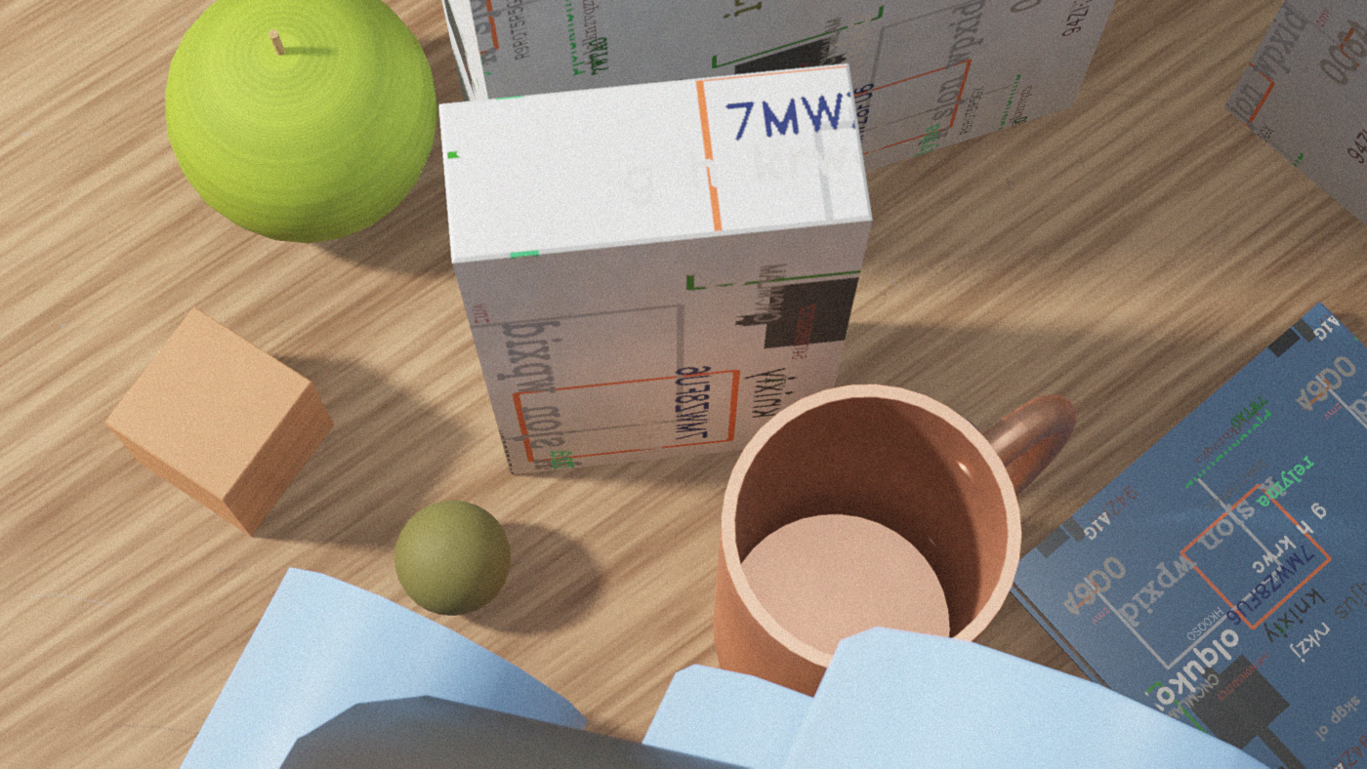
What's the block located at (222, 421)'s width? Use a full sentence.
The span of the block located at (222, 421) from edge to edge is 53 mm.
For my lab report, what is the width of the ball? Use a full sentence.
The real width of the ball is roughly 31 mm.
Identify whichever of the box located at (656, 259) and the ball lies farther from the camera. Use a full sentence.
Checking the box located at (656, 259) against the ball, the farther from the camera turns out to be the ball.
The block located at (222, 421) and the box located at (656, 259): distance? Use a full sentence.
The block located at (222, 421) and the box located at (656, 259) are 166 mm apart.
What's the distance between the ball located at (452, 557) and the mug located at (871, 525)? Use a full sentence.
From the ball located at (452, 557) to the mug located at (871, 525) it is 120 mm.
